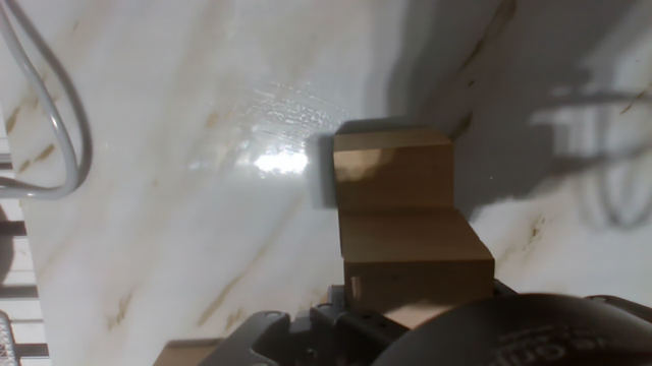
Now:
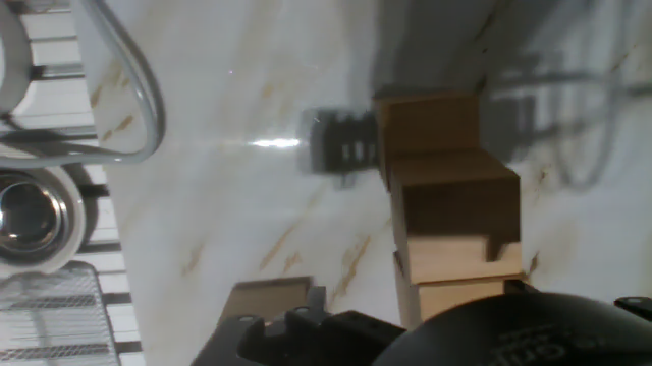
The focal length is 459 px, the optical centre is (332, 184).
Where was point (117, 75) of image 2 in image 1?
[36, 98]
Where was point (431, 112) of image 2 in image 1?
[395, 160]
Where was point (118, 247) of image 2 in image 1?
[35, 293]
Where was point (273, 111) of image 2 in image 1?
[218, 144]
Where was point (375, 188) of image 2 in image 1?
[334, 238]
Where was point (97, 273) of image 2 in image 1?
[10, 322]
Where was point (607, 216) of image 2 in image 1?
[608, 282]
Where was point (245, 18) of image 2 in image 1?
[186, 36]
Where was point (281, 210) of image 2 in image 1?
[225, 259]
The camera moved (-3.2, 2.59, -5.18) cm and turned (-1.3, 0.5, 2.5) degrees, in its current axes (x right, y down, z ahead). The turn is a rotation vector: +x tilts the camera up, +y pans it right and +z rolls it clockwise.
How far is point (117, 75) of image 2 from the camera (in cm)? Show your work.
Same point in image 1: (36, 98)
Lens distortion: small
Without the rotation = (36, 98) rotated by (1.3, -0.5, -2.5) degrees = (25, 100)
Shift in x = 25 - 117 = -92 px
Pixels from centre = 25 - 332 = -307 px
Depth = (focal length * move right - pixels from centre * move ahead) / shift = (459 * (-3.2) - (-307) * (-5.18)) / (-92) = (-1468.8 - 1590.26) / (-92) = -3059.06 / (-92) = 33.3 cm
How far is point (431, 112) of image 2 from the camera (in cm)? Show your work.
Same point in image 1: (395, 160)
Lens distortion: small
Without the rotation = (395, 160) rotated by (1.3, -0.5, -2.5) degrees = (390, 147)
Shift in x = 390 - 431 = -41 px
Pixels from centre = 390 - 332 = 58 px
Depth = (focal length * move right - pixels from centre * move ahead) / shift = (459 * (-3.2) - 58 * (-5.18)) / (-41) = (-1468.8 - (-300.44)) / (-41) = -1168.36 / (-41) = 28.5 cm
